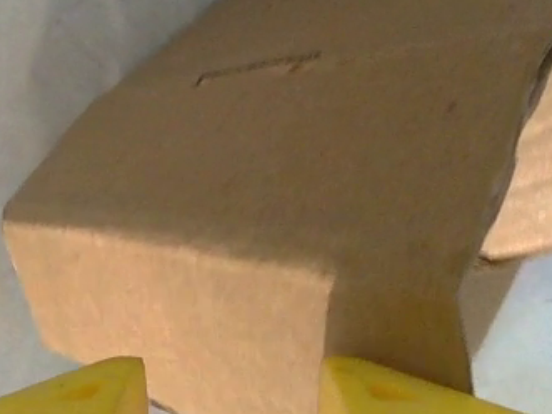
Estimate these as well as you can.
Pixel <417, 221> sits 8.7cm from the camera.
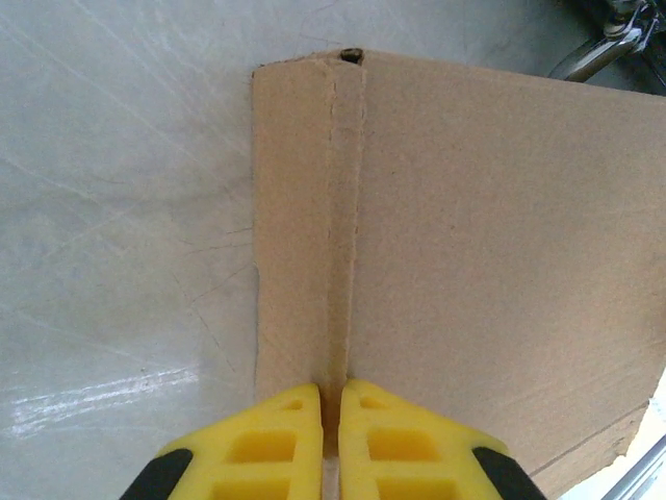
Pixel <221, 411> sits 12.1cm from the camera.
